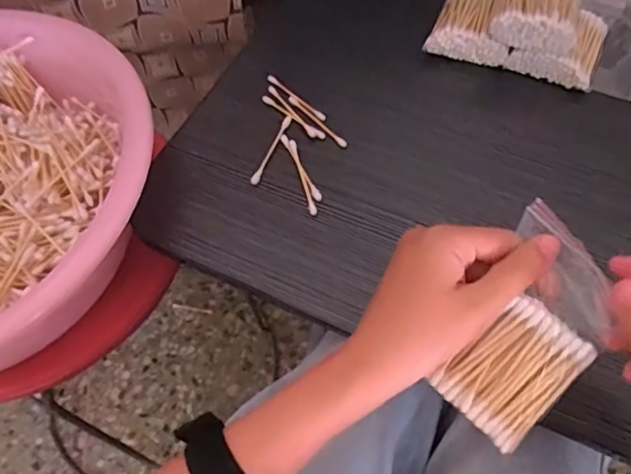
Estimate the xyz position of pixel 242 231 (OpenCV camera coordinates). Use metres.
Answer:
(-0.054, -0.004, 0.411)

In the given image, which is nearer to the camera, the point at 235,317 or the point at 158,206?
the point at 158,206

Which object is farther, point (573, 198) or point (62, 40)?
point (62, 40)

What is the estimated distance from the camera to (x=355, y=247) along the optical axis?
0.393 metres

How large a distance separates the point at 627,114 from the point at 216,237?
1.094 feet

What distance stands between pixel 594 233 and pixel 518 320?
0.496 ft

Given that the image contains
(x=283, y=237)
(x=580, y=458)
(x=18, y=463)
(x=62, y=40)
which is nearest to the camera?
(x=580, y=458)

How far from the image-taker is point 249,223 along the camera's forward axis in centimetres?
41.3

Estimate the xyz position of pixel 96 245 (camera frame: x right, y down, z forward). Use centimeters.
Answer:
(-14.0, 0.6, 35.4)

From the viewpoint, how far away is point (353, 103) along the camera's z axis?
0.470m

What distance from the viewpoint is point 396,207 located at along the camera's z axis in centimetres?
40.9

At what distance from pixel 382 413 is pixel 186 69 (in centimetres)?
57.2

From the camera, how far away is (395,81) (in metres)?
0.485

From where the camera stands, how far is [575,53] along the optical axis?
1.413 ft

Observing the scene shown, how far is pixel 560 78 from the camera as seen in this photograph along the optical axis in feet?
1.473

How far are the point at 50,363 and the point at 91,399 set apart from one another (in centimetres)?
49.4

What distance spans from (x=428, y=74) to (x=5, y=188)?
0.363m

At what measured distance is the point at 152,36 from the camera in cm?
68.0

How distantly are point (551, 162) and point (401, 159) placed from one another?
114 millimetres

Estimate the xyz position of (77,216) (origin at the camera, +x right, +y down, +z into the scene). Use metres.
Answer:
(-0.177, -0.015, 0.412)

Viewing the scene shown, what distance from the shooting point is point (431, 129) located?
44.5cm

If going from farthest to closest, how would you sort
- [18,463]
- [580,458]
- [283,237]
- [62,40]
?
[18,463] > [62,40] > [283,237] > [580,458]

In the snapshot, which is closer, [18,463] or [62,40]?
[62,40]
